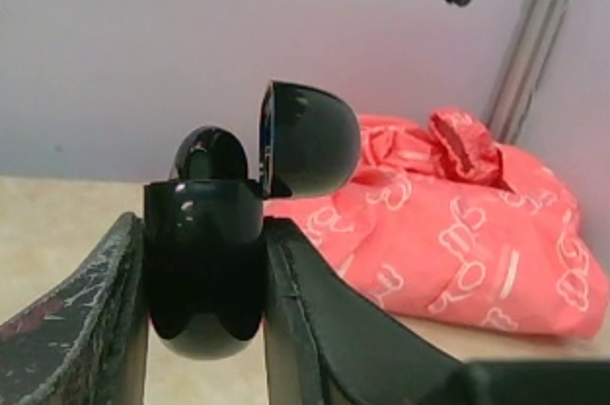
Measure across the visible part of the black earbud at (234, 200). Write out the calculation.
Physical span ~ 4.8 cm
Edges: (157, 331), (303, 87)
Span in pixels = sqrt((303 - 157)**2 + (331 - 87)**2) = 284 px
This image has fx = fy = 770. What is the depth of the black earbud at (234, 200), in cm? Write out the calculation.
Distance = focal length * physical span / span in pixels = 770 * 4.8 / 284 = 13.0 cm
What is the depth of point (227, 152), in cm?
13.8
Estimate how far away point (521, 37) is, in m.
0.892
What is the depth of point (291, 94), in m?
0.131
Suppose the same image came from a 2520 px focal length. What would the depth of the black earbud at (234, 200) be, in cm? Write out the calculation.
Distance = focal length * physical span / span in pixels = 2520 * 4.8 / 284 = 42.6 cm
